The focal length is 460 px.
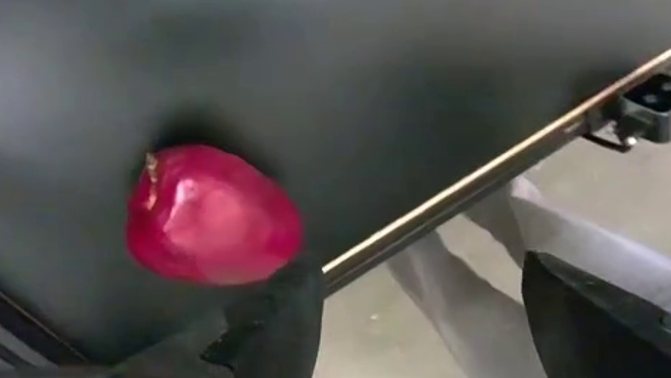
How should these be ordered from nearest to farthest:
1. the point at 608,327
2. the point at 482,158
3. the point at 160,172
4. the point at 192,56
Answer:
the point at 608,327 → the point at 160,172 → the point at 192,56 → the point at 482,158

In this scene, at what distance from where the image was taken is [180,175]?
21.5 cm

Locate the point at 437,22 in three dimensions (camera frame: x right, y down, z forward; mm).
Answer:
(61, -100, 272)

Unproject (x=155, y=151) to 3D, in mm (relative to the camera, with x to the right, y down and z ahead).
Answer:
(-95, -20, 256)

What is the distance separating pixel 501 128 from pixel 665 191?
1875mm

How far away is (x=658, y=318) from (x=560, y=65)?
29.0 centimetres

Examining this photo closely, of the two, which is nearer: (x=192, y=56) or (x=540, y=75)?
(x=192, y=56)

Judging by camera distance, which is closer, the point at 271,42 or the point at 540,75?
the point at 271,42

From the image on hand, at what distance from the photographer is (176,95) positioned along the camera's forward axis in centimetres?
24.8

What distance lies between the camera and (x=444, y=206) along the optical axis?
33.4 centimetres

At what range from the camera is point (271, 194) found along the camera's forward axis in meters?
0.240

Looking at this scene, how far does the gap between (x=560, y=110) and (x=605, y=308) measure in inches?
11.75

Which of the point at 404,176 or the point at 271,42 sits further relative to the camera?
the point at 404,176

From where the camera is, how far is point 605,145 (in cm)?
34.8

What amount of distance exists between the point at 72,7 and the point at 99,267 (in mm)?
138

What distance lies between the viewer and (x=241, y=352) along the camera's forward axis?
6.3cm

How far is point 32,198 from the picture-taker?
249 mm

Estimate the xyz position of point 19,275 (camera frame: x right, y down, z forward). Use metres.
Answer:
(-0.168, 0.046, 0.264)

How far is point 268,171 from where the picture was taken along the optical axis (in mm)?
281

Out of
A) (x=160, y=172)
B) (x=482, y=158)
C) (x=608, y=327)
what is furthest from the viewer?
(x=482, y=158)

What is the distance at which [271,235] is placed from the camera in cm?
23.8

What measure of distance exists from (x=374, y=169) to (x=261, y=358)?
241mm

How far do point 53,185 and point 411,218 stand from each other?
0.213 metres
